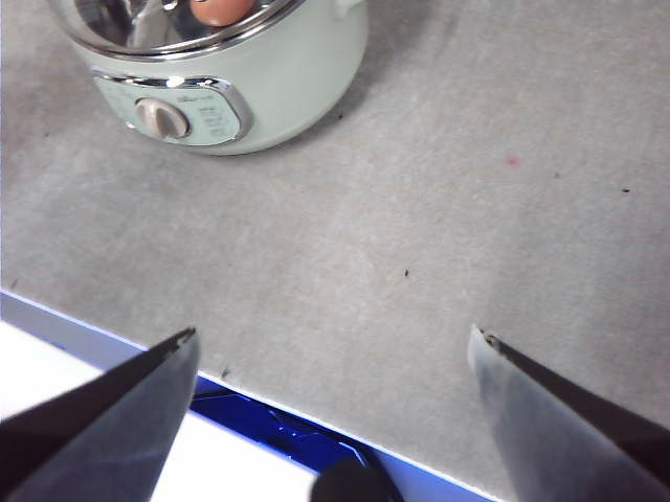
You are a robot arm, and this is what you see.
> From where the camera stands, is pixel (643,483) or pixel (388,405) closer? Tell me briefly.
Pixel (643,483) sits closer.
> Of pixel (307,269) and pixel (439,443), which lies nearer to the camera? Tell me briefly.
Pixel (439,443) is closer to the camera.
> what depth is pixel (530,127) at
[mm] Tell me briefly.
Around 408 millimetres.
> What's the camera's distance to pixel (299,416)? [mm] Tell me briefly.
That's 351 millimetres.
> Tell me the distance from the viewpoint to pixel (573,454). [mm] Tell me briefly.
It's roughly 88 millimetres from the lens.
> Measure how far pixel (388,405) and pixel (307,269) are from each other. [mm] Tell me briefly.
Estimated: 124 millimetres.
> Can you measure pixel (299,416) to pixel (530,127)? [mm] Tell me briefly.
That's roughly 306 millimetres.
